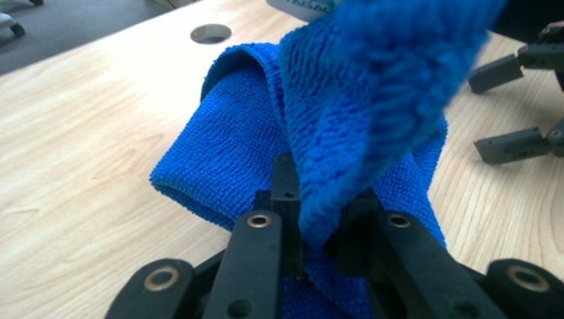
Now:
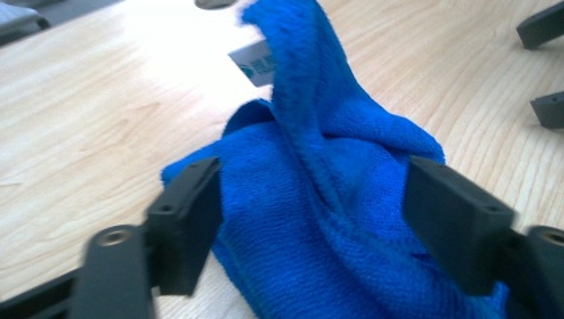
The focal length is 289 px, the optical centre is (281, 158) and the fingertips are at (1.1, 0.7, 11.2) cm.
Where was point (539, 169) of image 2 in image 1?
[479, 198]
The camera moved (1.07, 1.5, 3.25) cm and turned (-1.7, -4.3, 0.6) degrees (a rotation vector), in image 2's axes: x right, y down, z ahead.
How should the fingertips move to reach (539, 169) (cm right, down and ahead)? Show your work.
Same point in image 1: (479, 198)
Lens distortion: small
With the camera's turn undone = (479, 198) rotated by (1.7, 4.3, -0.6) degrees = (512, 189)
Shift in x = 512 - 539 = -27 px
Pixels from centre = 512 - 281 = 231 px
Depth = (focal length × move right - pixels from centre × move ahead) / shift = (289 × 1.07 - 231 × 3.25) / (-27) = (309.23 - 750.75) / (-27) = -441.52 / (-27) = 16.4 cm
Right of the camera ≈ 14.8 cm
Down from the camera ≈ 0.6 cm
Offset = (right, down, depth) - fingertips = (14.8, 0.6, 16.4) - (1.1, 0.7, 11.2) = (13.7, -0.1, 5.2) cm
Between the fingers? no
